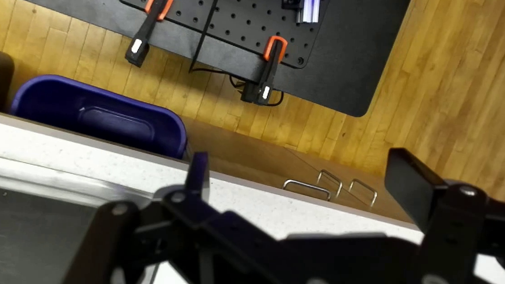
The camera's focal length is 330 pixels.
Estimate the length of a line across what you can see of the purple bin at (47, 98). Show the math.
Actual span: about 37.0 cm
Opposite edges: (17, 90), (186, 135)
Span in pixels = sqrt((186 - 17)^2 + (135 - 90)^2) = 175 px
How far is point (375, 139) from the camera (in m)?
1.44
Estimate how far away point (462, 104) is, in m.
1.51
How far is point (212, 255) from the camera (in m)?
0.09
